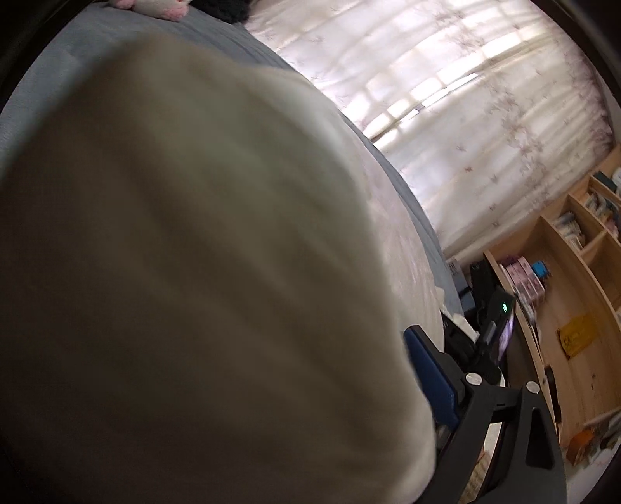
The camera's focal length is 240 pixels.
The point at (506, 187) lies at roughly 893 mm from the camera.
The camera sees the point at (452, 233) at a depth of 1125 mm.
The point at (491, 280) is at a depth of 957 mm.
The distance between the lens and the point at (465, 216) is 1059 mm.
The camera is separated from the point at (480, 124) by 816 mm.
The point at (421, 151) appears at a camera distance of 1015 mm.
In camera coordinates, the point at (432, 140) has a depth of 961 mm.
